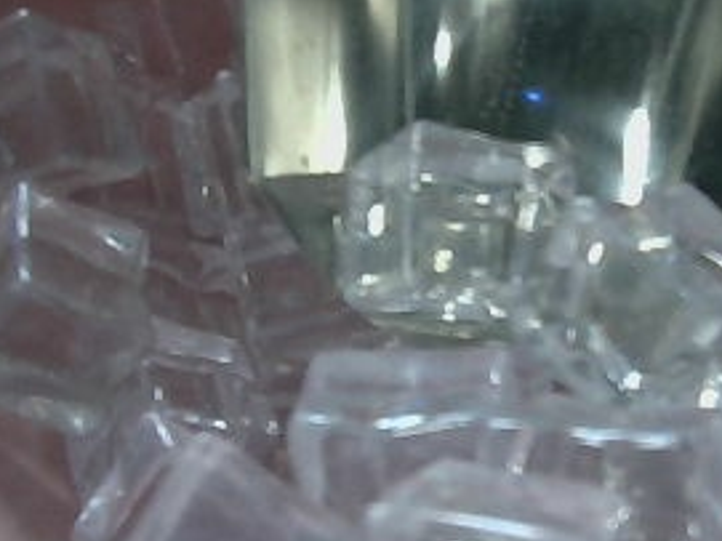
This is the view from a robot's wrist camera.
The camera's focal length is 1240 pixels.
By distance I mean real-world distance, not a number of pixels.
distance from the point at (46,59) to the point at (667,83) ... 9.0 cm.
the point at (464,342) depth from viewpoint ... 16.8 cm.
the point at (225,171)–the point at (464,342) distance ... 4.8 cm.
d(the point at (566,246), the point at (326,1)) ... 5.3 cm.
